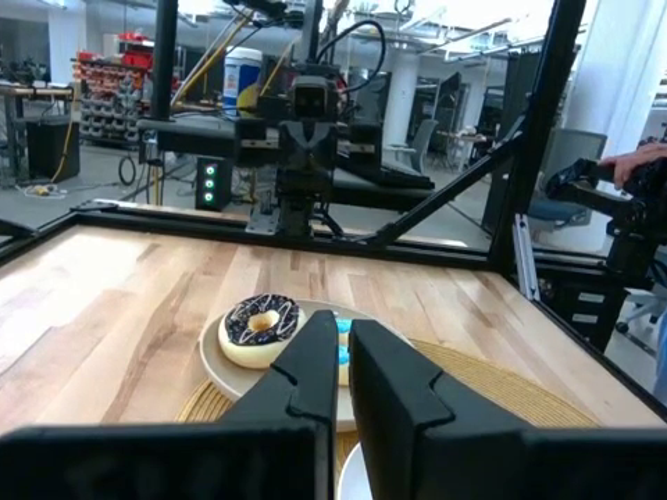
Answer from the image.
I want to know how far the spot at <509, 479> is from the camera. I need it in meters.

0.039 meters

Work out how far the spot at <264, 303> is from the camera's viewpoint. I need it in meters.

0.389 meters

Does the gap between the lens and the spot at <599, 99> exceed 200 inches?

no

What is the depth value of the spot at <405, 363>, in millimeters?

77 millimeters

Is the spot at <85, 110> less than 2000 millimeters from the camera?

no

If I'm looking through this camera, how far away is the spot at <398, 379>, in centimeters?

7.1 centimeters

